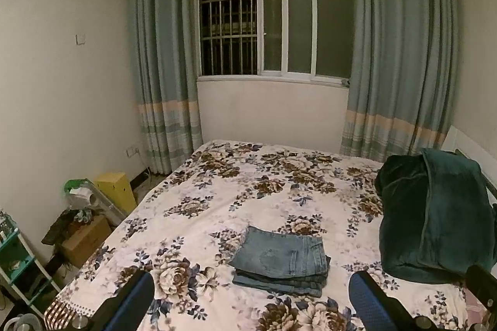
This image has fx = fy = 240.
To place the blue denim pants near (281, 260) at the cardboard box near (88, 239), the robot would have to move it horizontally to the left in the image.
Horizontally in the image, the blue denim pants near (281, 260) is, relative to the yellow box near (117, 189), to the right.
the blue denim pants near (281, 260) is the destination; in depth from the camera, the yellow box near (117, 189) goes closer
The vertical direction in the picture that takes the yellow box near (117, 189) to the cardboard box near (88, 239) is down.
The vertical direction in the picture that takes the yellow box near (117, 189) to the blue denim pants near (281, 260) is down.
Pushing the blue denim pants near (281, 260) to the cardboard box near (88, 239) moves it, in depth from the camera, farther
